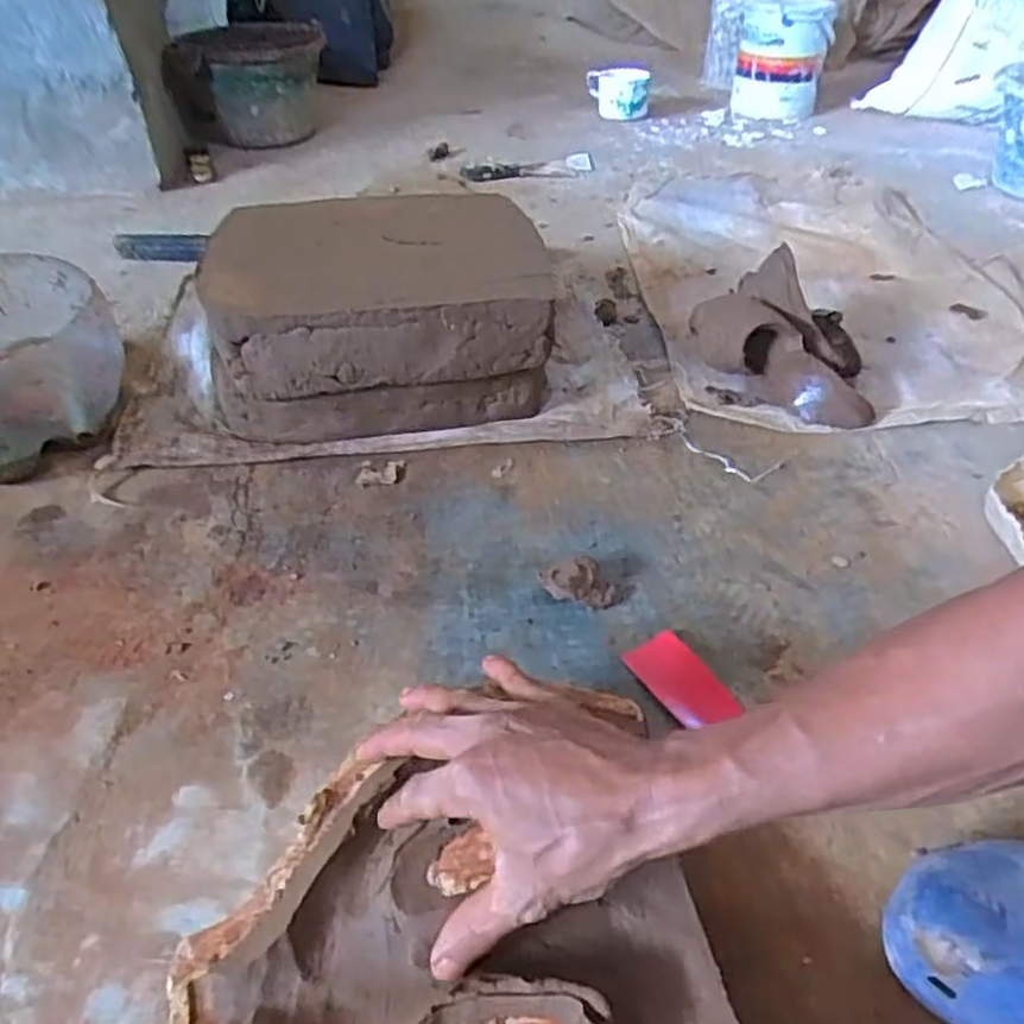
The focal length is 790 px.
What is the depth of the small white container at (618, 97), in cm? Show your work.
Opposite edges: (587, 86), (650, 86)
Physical size ≈ 12.8 cm
Size in pixels = 650 - 587 = 63 px
Depth = focal length × physical size / size in pixels = 790 × 12.8 / 63 = 160.5 cm
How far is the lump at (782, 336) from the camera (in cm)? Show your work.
Opposite edges: (746, 272), (864, 427)
Physical size ≈ 20.2 cm
Size in pixels = √((864 - 746)² + (427 - 272)²) = 195 px
Depth = focal length × physical size / size in pixels = 790 × 20.2 / 195 = 81.8 cm
